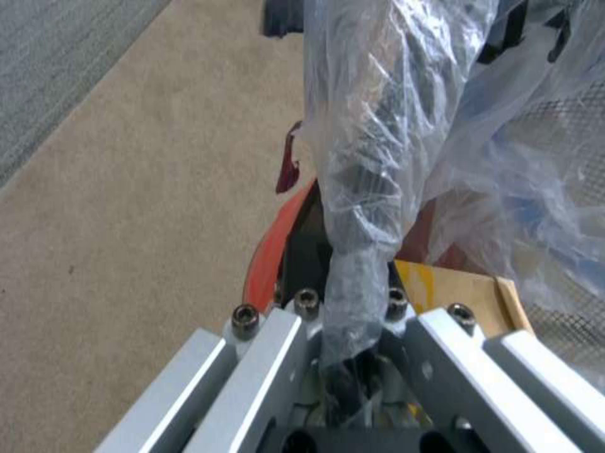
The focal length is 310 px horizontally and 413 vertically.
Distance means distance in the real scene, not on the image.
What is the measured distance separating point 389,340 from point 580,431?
0.143 ft

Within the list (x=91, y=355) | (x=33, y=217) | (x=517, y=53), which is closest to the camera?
(x=517, y=53)

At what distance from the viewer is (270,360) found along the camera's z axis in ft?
0.241

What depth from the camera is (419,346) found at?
0.083 meters

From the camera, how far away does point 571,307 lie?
0.184 metres

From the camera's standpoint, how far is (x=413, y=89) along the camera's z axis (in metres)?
0.087

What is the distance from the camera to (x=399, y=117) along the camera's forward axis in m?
0.087

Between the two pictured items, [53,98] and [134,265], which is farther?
[53,98]

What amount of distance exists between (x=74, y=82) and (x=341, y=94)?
782mm

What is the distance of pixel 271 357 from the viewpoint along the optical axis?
74 millimetres

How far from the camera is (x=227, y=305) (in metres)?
0.516

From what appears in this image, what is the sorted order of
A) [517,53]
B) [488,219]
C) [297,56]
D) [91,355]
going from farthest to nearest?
1. [297,56]
2. [91,355]
3. [488,219]
4. [517,53]

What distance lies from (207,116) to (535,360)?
74.1 cm

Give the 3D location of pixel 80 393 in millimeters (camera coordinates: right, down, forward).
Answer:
(-294, 167, 401)

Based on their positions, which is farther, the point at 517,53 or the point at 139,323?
the point at 139,323

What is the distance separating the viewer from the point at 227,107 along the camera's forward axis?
0.760 m

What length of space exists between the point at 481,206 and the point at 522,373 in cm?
13.8

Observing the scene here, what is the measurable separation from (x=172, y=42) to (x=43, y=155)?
1.324 ft

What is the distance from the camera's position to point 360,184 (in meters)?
0.090

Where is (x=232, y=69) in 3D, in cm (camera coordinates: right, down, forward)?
(-19.3, -32.1, 83.9)

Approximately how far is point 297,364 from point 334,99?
0.061 m

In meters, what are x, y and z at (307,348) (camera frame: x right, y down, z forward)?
(0.002, 0.027, 0.091)

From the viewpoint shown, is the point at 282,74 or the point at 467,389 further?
the point at 282,74
